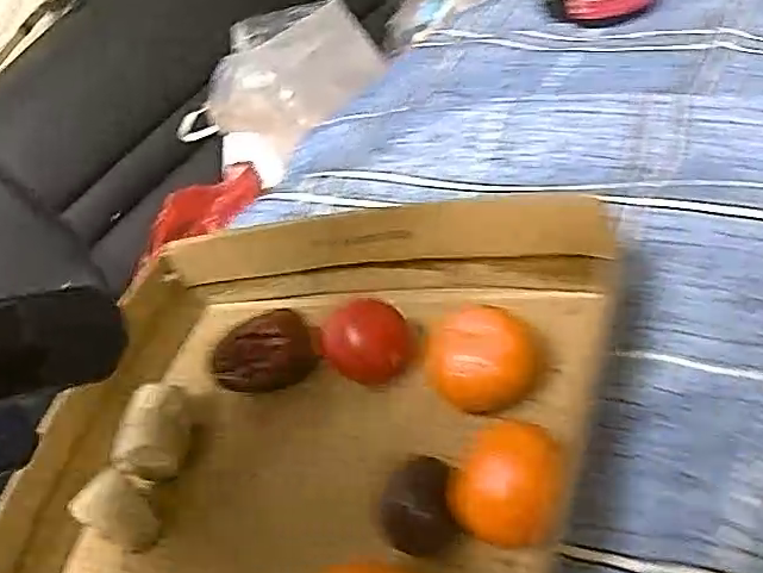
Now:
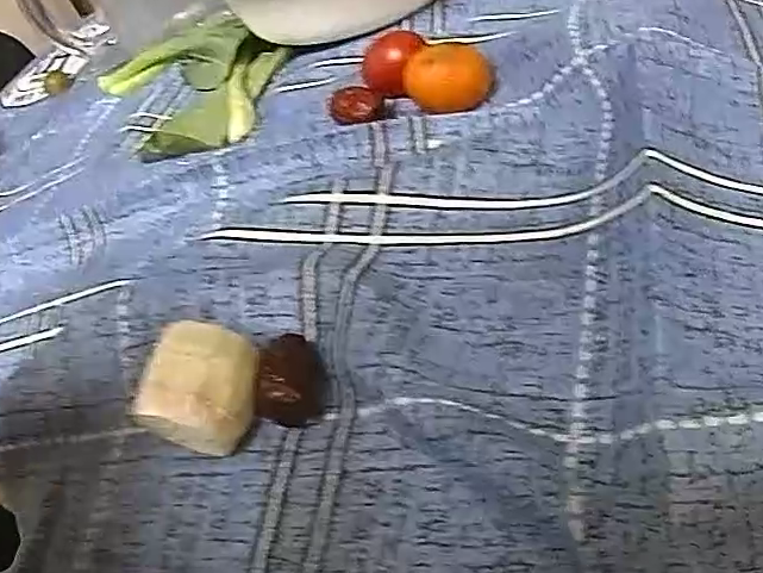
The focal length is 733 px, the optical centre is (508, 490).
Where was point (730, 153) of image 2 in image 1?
out of view
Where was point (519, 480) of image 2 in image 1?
out of view
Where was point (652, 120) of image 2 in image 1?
out of view
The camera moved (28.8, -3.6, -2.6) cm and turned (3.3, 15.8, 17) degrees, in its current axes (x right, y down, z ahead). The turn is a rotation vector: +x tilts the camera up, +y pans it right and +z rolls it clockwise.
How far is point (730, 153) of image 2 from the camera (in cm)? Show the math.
Same point in image 1: out of view, so can't triangulate
Depth ≈ 20.2 cm
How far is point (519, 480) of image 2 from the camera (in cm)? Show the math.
Same point in image 1: out of view, so can't triangulate
Depth ≈ 15.7 cm
